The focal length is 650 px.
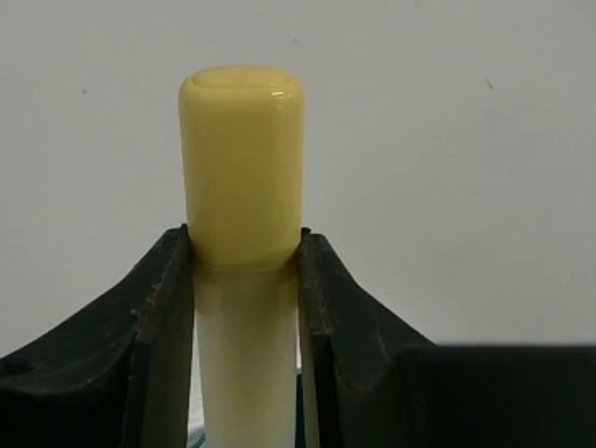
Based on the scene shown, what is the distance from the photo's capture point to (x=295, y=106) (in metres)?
0.124

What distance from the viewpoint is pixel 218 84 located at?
122 mm

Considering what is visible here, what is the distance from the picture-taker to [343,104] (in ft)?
1.251

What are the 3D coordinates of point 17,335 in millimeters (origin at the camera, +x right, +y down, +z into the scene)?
(-121, 48, 278)

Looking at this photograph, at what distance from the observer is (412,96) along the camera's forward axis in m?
0.399

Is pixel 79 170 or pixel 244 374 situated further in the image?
pixel 79 170

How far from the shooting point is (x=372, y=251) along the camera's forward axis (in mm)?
347

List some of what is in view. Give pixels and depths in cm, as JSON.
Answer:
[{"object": "yellow stubby marker", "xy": [239, 162], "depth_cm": 12.5}]

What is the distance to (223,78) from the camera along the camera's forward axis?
12.4cm

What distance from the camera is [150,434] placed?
8.8cm

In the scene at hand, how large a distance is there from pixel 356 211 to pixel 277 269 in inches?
8.67

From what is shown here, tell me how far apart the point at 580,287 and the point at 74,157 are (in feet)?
0.945

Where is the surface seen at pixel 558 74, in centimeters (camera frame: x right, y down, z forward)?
(18.2, -10.4, 44.6)

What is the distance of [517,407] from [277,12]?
15.33 inches

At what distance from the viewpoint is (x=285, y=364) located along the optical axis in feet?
0.483

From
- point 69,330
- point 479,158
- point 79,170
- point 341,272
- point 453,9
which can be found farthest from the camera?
point 453,9

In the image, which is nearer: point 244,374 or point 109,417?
point 109,417

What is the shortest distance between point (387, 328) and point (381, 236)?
262 mm
